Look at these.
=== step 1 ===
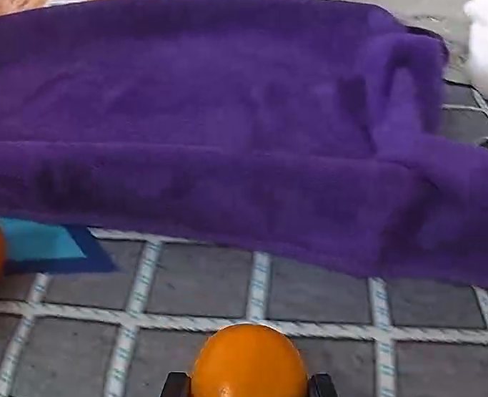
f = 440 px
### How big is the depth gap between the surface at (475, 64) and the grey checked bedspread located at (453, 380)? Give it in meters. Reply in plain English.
In this image, the surface at (475, 64) is behind the grey checked bedspread located at (453, 380) by roughly 0.133 meters.

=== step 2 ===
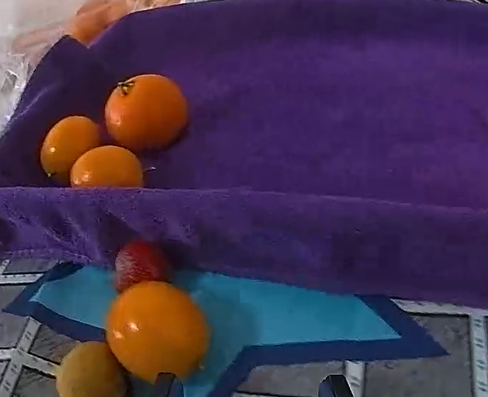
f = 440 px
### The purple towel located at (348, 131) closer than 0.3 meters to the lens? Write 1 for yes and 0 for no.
1

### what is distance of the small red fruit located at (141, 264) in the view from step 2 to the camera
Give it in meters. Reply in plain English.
The range from the camera to the small red fruit located at (141, 264) in the view from step 2 is 0.155 meters.

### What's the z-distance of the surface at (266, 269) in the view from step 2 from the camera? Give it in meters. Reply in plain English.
The distance between the lens and the surface at (266, 269) in the view from step 2 is 0.154 meters.

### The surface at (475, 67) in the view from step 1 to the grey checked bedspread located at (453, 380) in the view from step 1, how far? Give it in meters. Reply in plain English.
The 3D distance between the surface at (475, 67) in the view from step 1 and the grey checked bedspread located at (453, 380) in the view from step 1 comes to 0.215 meters.

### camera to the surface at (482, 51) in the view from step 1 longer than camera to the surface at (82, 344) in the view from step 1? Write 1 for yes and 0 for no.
1

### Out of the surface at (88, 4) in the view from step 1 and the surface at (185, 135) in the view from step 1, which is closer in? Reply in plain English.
Checking the surface at (88, 4) in the view from step 1 against the surface at (185, 135) in the view from step 1, the one with less depth is the surface at (185, 135) in the view from step 1.

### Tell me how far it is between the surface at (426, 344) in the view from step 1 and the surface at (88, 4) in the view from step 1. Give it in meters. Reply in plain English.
The segment joining the surface at (426, 344) in the view from step 1 and the surface at (88, 4) in the view from step 1 has a length of 0.337 meters.

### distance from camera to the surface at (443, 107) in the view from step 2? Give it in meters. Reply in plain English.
The distance between the lens and the surface at (443, 107) in the view from step 2 is 0.214 meters.

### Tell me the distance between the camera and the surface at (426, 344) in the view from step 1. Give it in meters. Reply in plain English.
In camera coordinates, the surface at (426, 344) in the view from step 1 has a depth of 0.131 meters.

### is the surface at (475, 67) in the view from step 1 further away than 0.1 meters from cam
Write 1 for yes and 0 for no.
1

